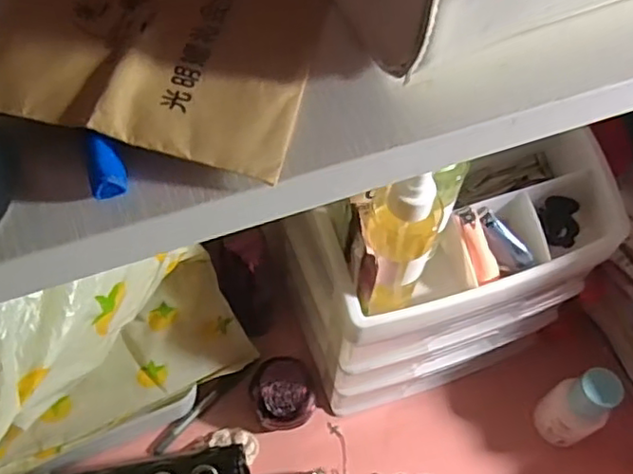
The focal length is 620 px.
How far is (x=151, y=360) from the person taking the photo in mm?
522

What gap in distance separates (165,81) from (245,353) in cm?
42.8

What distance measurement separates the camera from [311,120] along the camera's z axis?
176 millimetres

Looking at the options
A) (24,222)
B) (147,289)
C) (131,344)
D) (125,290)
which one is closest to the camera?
(24,222)

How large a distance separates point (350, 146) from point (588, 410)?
1.557ft

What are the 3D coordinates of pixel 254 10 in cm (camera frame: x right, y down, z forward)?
(-1.9, -7.1, 19.3)

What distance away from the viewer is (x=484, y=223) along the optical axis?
1.498ft

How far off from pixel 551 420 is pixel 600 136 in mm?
260

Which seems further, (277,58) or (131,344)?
(131,344)

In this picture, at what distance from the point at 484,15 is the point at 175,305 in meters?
0.391

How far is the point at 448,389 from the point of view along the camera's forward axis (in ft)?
2.123

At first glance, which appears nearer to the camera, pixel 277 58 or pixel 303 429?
pixel 277 58

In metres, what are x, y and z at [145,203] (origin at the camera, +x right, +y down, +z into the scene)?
(-0.045, -0.009, 0.162)

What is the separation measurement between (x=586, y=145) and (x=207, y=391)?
1.363 feet

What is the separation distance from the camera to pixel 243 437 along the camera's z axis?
1.958 ft

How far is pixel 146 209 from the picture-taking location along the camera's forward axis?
16.1 centimetres

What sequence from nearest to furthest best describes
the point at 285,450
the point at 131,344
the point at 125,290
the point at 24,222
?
the point at 24,222, the point at 125,290, the point at 131,344, the point at 285,450

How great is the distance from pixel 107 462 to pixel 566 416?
428mm

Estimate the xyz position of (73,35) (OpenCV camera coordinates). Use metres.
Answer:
(-0.068, -0.056, 0.172)

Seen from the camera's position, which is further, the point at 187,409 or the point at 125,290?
the point at 187,409

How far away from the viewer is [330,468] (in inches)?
23.30

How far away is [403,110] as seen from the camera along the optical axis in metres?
0.181

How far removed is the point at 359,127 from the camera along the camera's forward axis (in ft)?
0.580
